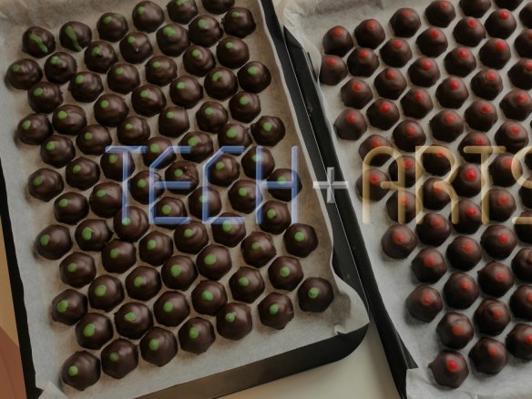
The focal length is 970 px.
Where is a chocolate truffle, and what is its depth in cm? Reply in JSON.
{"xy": [119, 358], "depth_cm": 73.7}
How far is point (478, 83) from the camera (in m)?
0.823
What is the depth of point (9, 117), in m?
0.808
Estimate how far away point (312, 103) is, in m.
0.814
